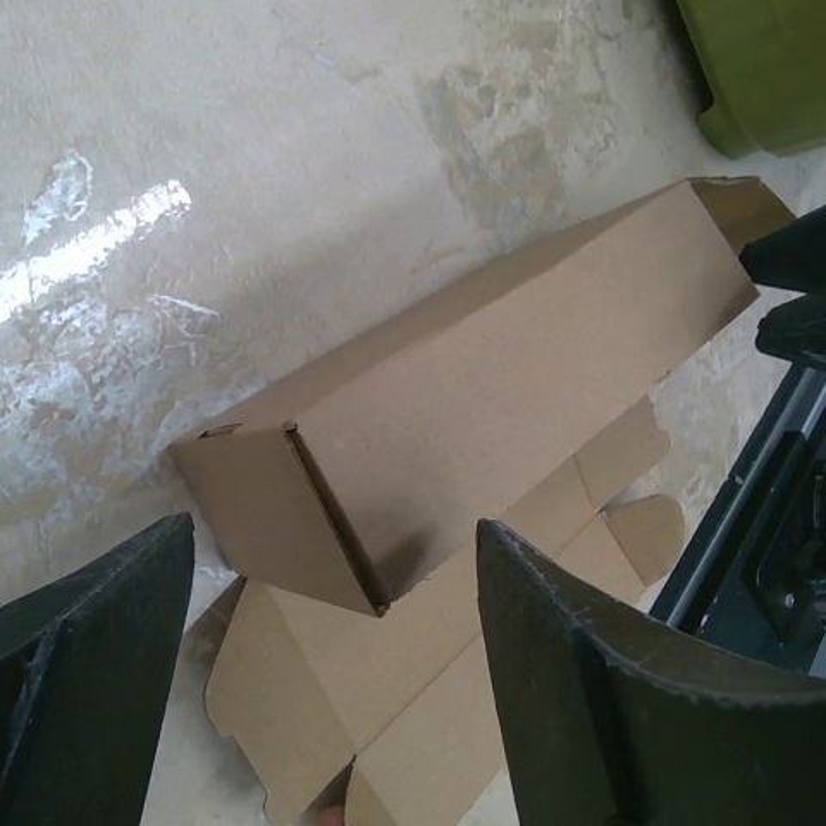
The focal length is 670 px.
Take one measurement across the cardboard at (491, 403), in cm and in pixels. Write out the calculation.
Actual span ≈ 20.2 cm
Opposite edges: (228, 557), (736, 260)
Apparent span = √((736 - 228)² + (557 - 260)²) = 588 px
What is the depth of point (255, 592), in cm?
23.5
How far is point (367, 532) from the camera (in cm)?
15.4
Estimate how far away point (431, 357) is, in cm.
16.8
